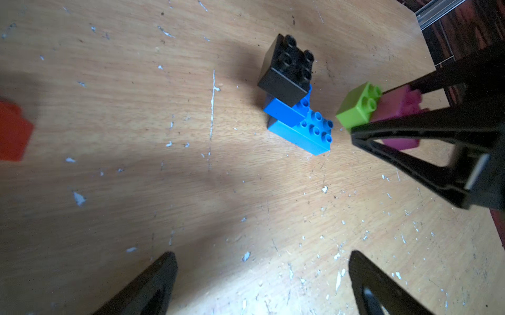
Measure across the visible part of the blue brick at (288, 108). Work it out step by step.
True span ≈ 3.6 cm
Edges: (266, 113), (309, 104)
Apparent span = √((309 − 266)² + (113 − 104)²) = 44 px
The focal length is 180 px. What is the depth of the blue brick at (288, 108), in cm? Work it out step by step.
Depth = focal length × true span ÷ apparent span = 180 × 3.6 ÷ 44 = 14.7 cm
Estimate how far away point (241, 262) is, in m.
0.131
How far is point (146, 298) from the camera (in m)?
0.072
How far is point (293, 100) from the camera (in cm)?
13.0
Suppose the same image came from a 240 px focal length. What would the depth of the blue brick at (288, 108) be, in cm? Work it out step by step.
Depth = focal length × true span ÷ apparent span = 240 × 3.6 ÷ 44 = 19.6 cm
